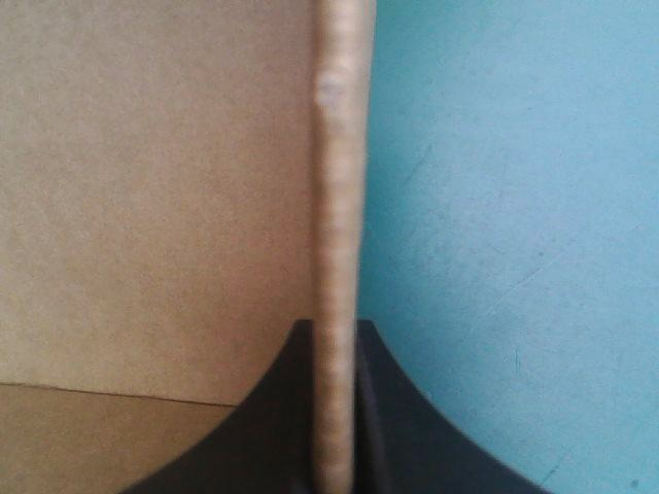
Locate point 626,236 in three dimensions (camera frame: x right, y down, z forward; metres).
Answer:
(0.153, 0.007, 0.264)

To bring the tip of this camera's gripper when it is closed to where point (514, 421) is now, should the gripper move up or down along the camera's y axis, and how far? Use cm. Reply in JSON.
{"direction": "down", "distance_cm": 6.9}

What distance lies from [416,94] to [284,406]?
24.0 centimetres

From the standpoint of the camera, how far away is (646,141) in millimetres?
268

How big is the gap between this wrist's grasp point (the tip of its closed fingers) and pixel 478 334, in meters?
0.169

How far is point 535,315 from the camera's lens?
10.49 inches

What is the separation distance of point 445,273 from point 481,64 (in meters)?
0.119

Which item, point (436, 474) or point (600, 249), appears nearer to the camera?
point (436, 474)

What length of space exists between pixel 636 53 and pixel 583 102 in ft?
0.125

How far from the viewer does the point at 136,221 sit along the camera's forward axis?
0.642ft

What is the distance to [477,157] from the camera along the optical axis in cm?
28.1

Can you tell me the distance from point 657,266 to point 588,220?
1.54 inches

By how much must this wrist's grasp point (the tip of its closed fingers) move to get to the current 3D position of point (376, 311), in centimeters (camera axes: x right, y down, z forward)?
(2.5, 1.6, 15.7)

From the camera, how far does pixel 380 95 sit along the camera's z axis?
0.295 meters

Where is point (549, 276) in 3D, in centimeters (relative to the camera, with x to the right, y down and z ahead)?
(11.6, 2.8, 26.8)

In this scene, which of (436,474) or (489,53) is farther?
(489,53)

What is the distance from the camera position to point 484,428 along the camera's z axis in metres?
0.263

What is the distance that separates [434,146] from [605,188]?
91 mm

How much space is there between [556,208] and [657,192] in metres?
0.049

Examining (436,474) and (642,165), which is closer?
(436,474)

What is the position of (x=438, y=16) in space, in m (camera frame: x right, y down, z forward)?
(0.063, -0.119, 0.295)

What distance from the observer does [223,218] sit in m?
0.193

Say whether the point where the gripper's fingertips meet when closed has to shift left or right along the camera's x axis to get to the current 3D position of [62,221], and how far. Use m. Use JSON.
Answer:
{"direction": "left", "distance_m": 0.104}

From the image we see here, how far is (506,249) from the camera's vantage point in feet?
0.896

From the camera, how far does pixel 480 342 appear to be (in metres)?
0.269
